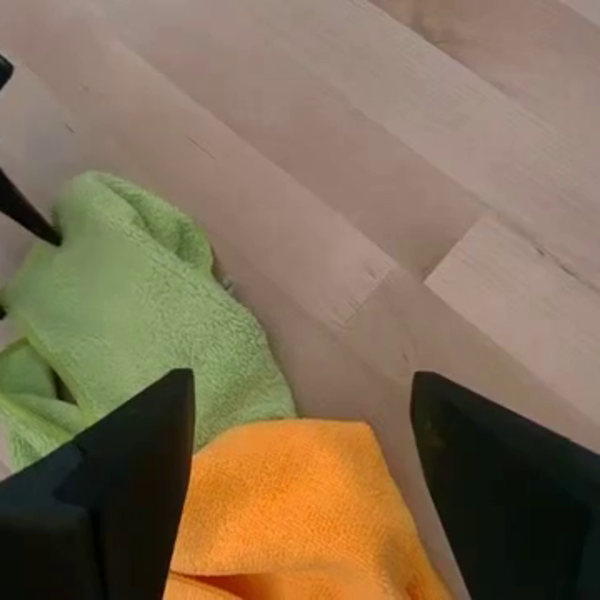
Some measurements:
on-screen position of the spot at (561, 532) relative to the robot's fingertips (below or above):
below
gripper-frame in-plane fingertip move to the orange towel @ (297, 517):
right: 0.2 cm, down: 11.5 cm
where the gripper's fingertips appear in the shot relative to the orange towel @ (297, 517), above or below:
above
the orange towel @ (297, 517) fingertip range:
14.6 cm
